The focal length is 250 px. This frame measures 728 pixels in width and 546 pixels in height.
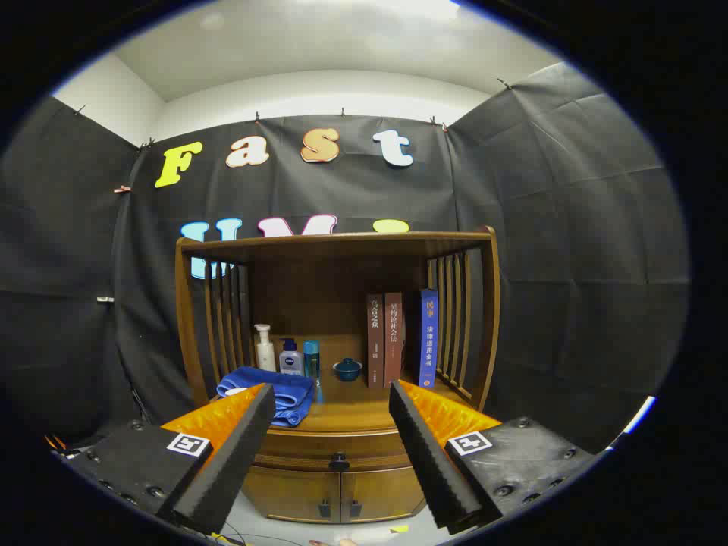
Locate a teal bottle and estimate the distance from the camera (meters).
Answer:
[312, 359], 0.554 meters

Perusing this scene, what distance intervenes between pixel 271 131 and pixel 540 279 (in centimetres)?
150.8

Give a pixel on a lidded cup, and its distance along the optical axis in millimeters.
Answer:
(347, 369), 570 millimeters

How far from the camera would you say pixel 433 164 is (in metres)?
1.170

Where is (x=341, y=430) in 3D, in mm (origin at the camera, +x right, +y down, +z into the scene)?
(-29, 311, 348)

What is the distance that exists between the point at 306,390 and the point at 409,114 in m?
1.589

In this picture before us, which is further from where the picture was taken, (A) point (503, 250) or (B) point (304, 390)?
(A) point (503, 250)

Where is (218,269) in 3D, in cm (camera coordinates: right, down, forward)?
(-32.5, -1.2, 48.9)

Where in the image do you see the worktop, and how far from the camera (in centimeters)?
(350, 415), 40.0 centimeters

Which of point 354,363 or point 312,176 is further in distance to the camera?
point 312,176

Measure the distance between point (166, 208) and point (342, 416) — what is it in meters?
1.313

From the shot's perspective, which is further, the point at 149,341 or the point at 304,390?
the point at 149,341

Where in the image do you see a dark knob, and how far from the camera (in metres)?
[339, 460], 0.323 metres

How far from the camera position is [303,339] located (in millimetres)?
678

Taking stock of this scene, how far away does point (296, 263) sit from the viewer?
69.5cm

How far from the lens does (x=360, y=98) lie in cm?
114.7

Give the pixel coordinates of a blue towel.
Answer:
(286,390)

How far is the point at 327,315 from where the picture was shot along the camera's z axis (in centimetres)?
68.9

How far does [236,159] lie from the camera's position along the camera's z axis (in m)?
1.025

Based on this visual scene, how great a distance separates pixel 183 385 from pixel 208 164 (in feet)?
4.372

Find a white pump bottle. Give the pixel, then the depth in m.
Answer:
(265, 349), 0.549 m

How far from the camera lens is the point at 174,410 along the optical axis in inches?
32.93

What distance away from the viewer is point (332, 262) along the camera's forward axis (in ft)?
2.306
